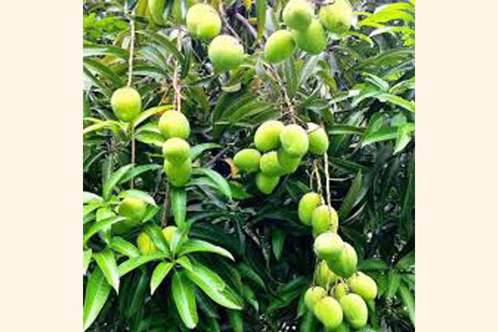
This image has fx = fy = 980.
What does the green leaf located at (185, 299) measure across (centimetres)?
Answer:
roughly 4.8 cm
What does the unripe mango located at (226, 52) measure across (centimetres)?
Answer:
roughly 8.3 cm
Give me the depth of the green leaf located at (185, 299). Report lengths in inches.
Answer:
roughly 90.0 in
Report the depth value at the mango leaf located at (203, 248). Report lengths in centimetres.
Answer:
roughly 230.2 cm
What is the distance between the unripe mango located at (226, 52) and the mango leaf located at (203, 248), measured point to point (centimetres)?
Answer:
roughly 46.6 cm
